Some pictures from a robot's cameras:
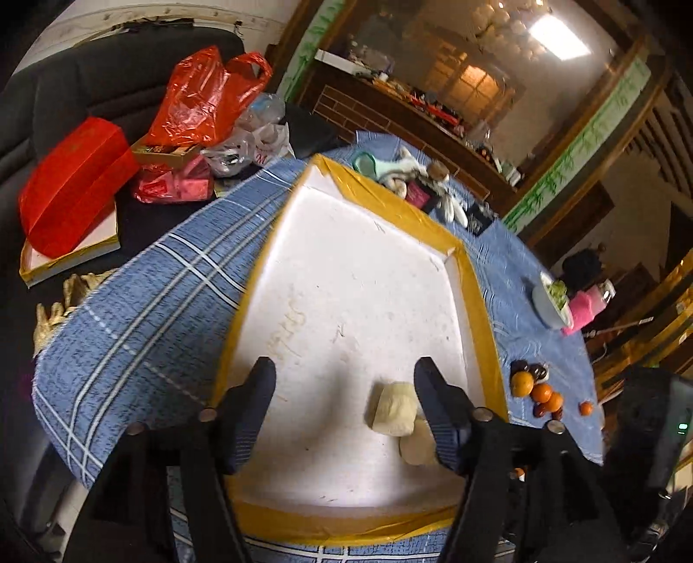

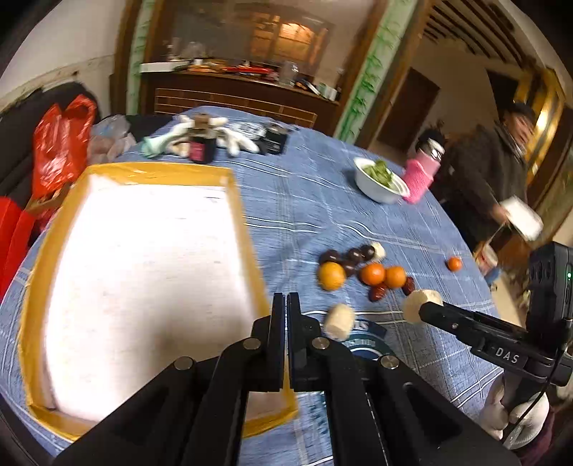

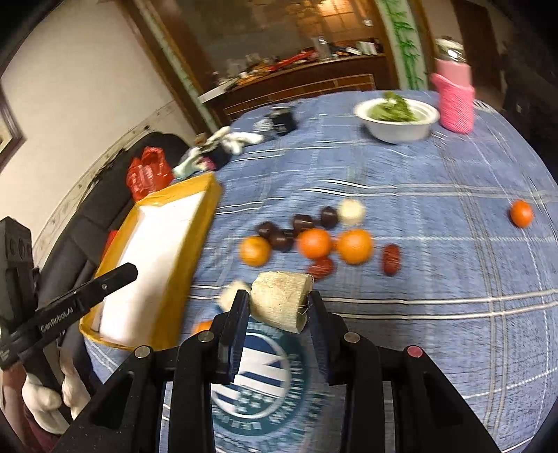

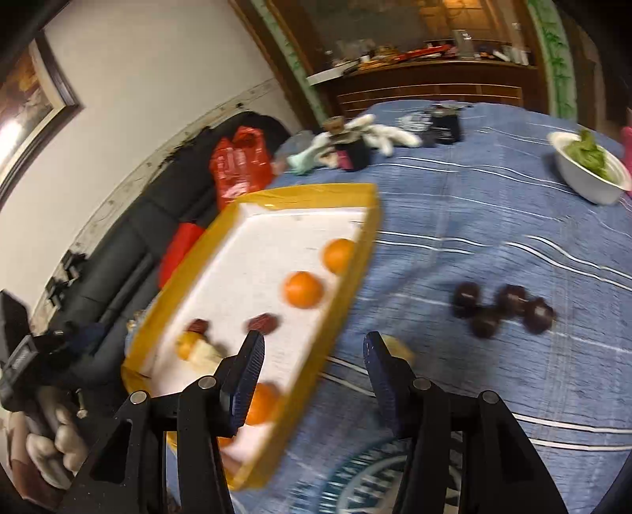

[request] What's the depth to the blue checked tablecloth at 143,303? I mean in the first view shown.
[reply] Maybe 13.0 centimeters.
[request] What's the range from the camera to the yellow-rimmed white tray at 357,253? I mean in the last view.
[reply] Depth: 20.5 centimeters.
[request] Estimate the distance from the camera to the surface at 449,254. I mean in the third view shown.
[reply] Roughly 16.1 centimeters from the viewpoint.
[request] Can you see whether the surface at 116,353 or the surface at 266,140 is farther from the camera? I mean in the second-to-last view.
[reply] The surface at 266,140 is the farther one.
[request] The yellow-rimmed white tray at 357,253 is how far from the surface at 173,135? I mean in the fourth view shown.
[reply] Roughly 142.2 centimeters in a straight line.
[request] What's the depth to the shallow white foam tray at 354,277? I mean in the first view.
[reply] Estimated at 24.7 centimeters.
